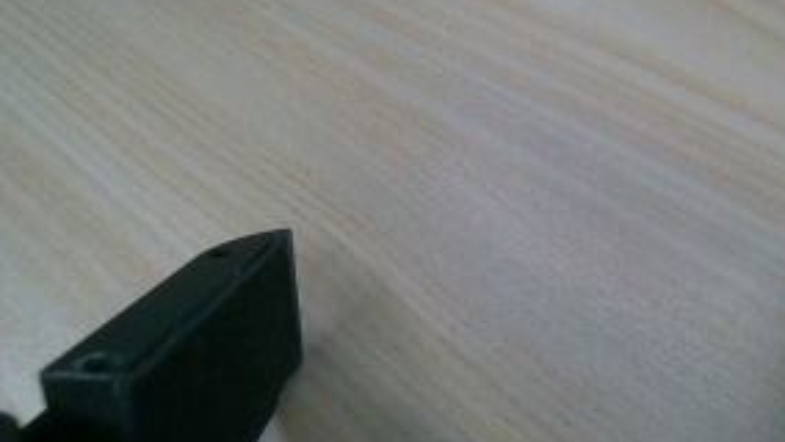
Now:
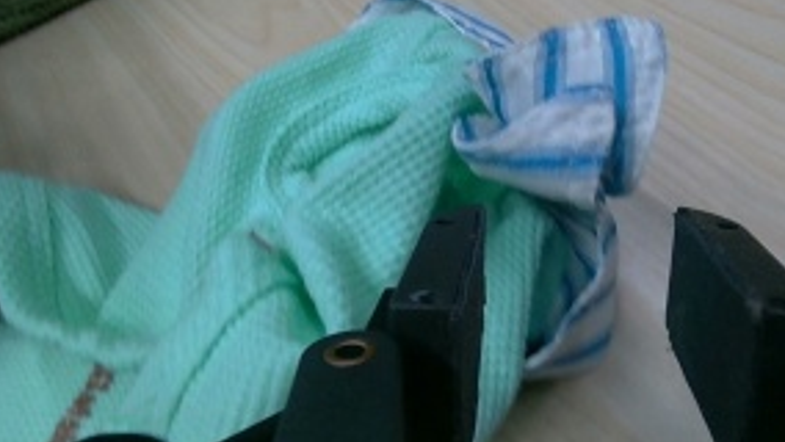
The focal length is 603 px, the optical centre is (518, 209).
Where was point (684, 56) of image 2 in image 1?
out of view
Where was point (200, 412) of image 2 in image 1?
out of view
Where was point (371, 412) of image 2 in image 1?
on the gripper
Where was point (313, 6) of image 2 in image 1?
out of view
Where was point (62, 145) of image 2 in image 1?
out of view
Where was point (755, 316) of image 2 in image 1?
on the gripper
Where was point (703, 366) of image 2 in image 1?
on the gripper
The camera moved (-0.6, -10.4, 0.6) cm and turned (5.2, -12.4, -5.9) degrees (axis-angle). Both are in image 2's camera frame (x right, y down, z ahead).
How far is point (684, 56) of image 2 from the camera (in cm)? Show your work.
Same point in image 1: out of view, so can't triangulate
Estimated depth ≈ 20.8 cm
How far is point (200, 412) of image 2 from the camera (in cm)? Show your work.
Same point in image 1: out of view, so can't triangulate
Estimated depth ≈ 11.2 cm
